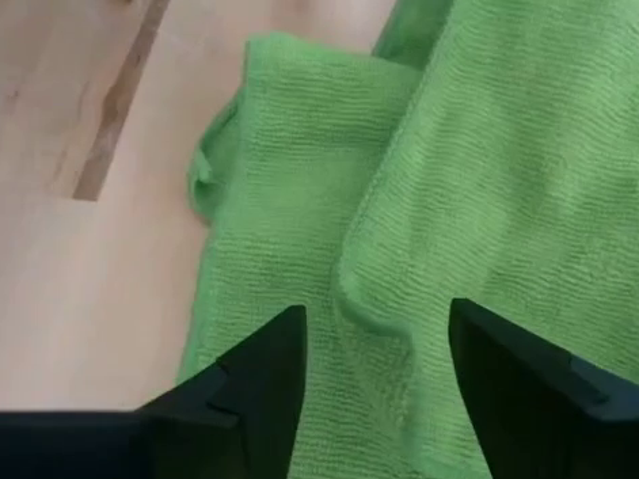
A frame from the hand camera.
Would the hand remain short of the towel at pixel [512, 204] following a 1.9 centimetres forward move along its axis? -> Yes
